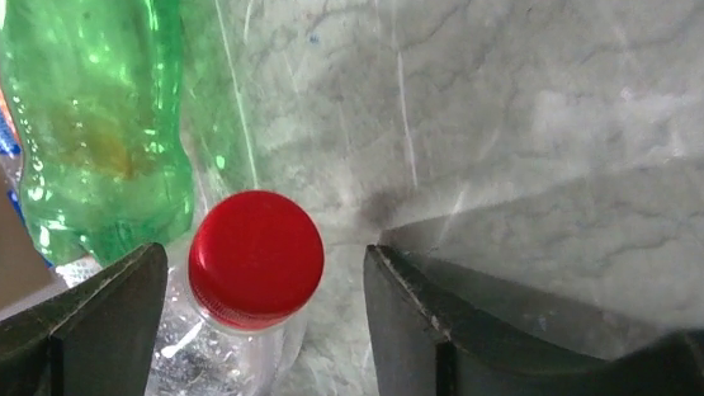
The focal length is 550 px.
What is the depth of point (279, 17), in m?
0.147
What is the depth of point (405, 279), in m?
0.110
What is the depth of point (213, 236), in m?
0.124
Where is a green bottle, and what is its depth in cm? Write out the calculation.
Pixel: (85, 5)
Opposite edges: (1, 79), (181, 65)
Apparent size = √((181 - 1)² + (79 - 65)²) = 181 px
Real size ≈ 5.6 cm
Distance from the camera = focal length · real size / apparent size = 550 · 5.6 / 181 = 17.0 cm
